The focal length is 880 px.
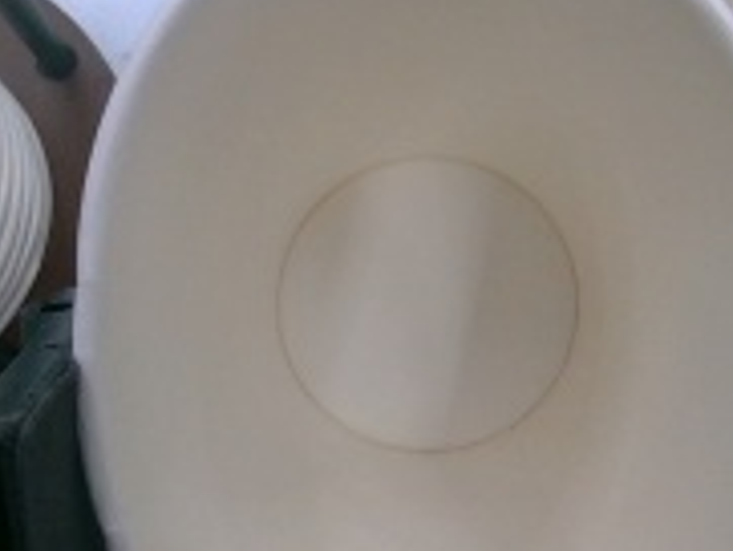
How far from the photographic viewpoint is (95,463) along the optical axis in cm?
7.9

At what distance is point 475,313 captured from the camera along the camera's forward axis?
146mm

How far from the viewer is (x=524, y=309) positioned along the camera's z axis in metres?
0.14

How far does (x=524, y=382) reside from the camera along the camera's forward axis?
0.15 meters

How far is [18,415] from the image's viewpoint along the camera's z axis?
0.07 metres

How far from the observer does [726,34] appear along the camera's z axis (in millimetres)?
77

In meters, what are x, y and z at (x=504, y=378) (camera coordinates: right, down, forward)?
(0.023, 0.017, 0.147)

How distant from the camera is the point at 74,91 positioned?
182 millimetres

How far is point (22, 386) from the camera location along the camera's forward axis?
0.249 ft

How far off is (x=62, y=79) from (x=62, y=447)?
0.13m

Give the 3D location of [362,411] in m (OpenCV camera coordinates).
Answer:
(-0.001, 0.024, 0.152)

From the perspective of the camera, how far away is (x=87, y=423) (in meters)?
0.08

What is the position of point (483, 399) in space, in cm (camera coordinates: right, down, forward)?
(2.0, 2.1, 14.9)
